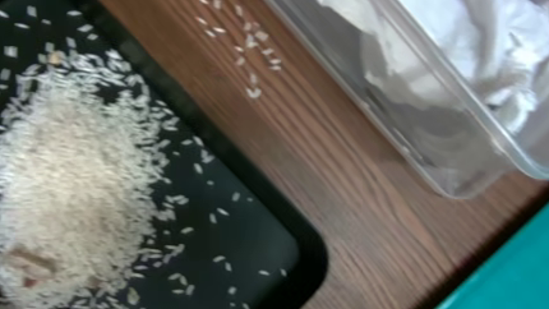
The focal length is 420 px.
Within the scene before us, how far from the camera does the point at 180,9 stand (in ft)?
0.932

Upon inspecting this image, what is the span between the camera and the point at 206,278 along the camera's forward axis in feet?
0.867

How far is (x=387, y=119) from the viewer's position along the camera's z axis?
0.938ft

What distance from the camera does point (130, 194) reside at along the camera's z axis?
0.264 metres

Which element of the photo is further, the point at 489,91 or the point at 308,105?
the point at 308,105

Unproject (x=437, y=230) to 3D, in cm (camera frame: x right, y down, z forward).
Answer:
(11.6, 5.4, 28.8)

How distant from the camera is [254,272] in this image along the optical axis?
268 mm

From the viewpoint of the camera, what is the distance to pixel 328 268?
10.87 inches

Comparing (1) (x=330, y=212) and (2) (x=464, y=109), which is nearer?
(2) (x=464, y=109)

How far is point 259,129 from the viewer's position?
0.281m

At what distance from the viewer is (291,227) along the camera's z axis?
0.275 metres

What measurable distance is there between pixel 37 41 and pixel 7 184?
91mm

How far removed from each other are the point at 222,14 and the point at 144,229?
151mm

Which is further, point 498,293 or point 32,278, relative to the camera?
point 498,293

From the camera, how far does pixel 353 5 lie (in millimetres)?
241

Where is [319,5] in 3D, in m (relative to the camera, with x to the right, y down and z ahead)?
(0.029, -0.094, 0.270)

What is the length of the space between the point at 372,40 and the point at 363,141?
71 mm

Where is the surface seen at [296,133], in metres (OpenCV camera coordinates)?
(0.015, -0.014, 0.284)

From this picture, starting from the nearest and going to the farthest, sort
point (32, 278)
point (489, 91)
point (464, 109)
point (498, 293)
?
1. point (464, 109)
2. point (489, 91)
3. point (32, 278)
4. point (498, 293)

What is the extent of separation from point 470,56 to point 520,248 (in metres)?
0.147

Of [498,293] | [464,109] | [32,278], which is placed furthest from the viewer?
[498,293]

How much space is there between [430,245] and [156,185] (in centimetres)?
19.2

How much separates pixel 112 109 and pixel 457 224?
24.8 cm
